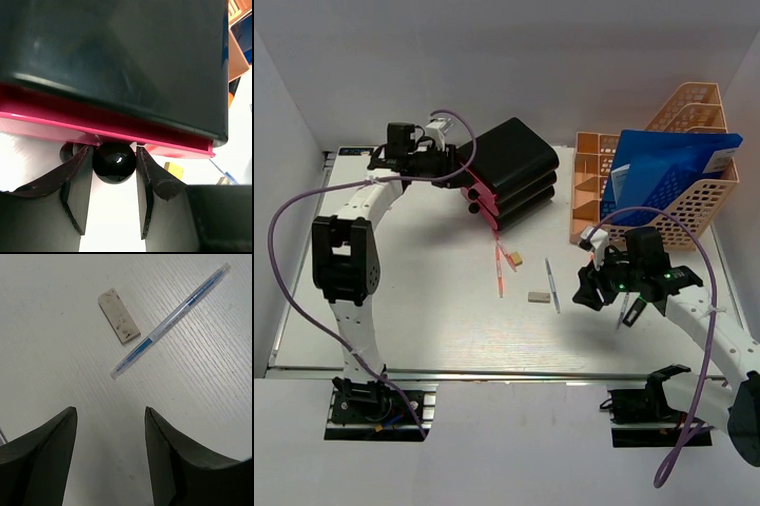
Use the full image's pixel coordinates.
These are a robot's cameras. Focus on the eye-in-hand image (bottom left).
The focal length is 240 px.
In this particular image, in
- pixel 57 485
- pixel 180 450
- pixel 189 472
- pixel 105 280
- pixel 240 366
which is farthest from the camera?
pixel 105 280

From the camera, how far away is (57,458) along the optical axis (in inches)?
4.06

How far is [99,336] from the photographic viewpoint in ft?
0.828

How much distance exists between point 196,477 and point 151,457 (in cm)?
7.0

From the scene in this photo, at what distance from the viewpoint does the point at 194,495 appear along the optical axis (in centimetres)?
5.5

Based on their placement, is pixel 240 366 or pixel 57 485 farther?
pixel 240 366

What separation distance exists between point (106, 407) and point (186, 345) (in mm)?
102

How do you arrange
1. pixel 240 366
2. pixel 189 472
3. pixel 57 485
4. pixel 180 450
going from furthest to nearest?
pixel 240 366
pixel 57 485
pixel 180 450
pixel 189 472

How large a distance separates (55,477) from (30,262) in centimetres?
25.3

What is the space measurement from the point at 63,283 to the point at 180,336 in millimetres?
139

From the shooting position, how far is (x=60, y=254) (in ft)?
0.859

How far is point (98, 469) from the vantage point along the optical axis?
0.250 metres

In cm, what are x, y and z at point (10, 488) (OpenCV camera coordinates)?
(-3.0, 2.8, 5.9)

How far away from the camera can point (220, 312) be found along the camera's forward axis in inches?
9.16

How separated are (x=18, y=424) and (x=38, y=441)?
0.201m

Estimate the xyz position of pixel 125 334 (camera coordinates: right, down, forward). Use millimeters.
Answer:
(-1, -45, 237)

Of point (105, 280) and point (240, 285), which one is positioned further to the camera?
point (105, 280)

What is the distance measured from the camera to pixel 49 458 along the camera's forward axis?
0.092 m

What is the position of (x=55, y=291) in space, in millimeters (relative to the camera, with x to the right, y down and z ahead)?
(-78, -96, 262)

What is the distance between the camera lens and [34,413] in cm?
26.4

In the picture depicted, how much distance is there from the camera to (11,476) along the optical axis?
0.060 metres

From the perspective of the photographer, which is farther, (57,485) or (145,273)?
(145,273)

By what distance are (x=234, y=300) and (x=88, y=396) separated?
17.2cm
